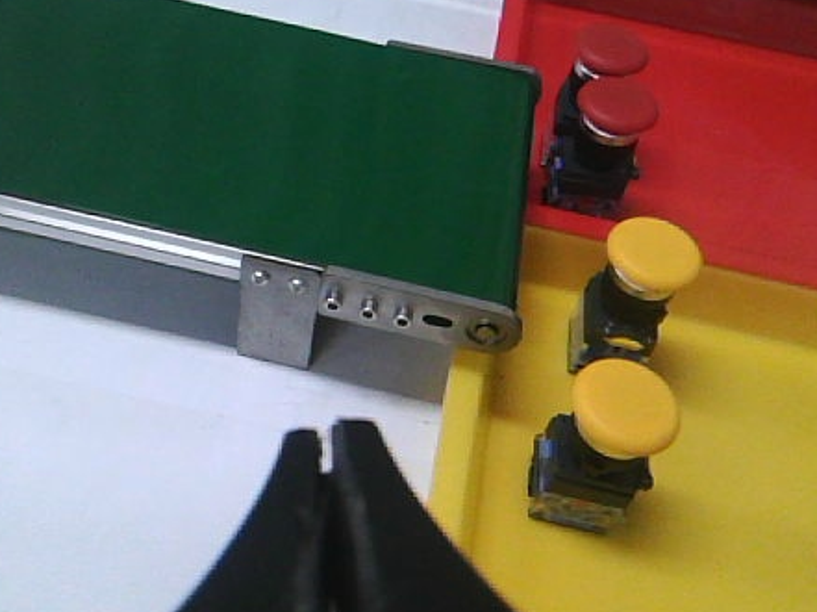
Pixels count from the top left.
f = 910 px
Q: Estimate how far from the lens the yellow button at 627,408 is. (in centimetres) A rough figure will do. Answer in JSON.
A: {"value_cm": 32}
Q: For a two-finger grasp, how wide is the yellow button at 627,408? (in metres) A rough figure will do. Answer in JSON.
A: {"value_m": 0.03}
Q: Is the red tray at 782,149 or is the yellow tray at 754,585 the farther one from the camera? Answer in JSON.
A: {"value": "red tray"}
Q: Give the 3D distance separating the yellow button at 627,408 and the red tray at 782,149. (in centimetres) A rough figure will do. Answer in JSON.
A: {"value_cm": 29}
